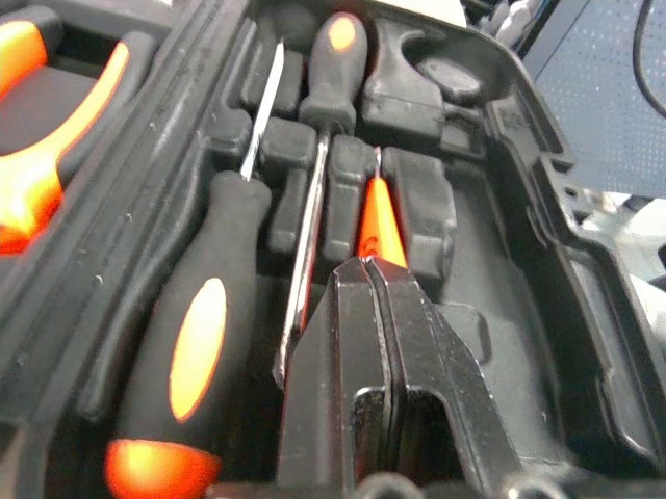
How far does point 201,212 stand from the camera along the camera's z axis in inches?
4.57

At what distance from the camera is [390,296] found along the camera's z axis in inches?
3.92

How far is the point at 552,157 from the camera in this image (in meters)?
0.159

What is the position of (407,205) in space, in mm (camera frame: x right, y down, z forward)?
(24, -15, 133)

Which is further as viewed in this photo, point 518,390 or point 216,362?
point 518,390

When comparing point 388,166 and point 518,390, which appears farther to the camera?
point 388,166

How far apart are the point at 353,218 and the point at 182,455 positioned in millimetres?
80

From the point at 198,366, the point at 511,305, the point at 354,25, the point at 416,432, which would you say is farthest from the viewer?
the point at 354,25

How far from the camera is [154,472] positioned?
2.97 inches

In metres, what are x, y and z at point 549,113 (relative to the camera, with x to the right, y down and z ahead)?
(0.095, -0.060, 0.178)

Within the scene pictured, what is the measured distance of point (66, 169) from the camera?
4.22 inches

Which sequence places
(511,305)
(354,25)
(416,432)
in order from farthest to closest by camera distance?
(354,25), (511,305), (416,432)

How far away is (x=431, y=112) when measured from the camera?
0.574ft

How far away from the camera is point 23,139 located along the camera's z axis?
115 mm

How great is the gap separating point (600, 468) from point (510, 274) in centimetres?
6.3

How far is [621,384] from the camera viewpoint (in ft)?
0.366

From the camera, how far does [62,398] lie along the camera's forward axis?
0.238 feet

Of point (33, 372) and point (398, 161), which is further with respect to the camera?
point (398, 161)

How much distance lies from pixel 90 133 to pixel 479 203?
138 millimetres

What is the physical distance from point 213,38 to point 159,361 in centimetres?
12.7

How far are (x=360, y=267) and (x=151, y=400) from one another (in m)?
0.065

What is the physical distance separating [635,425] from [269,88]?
6.32 inches

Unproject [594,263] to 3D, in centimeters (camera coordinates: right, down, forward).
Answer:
(8.7, 0.4, 13.6)
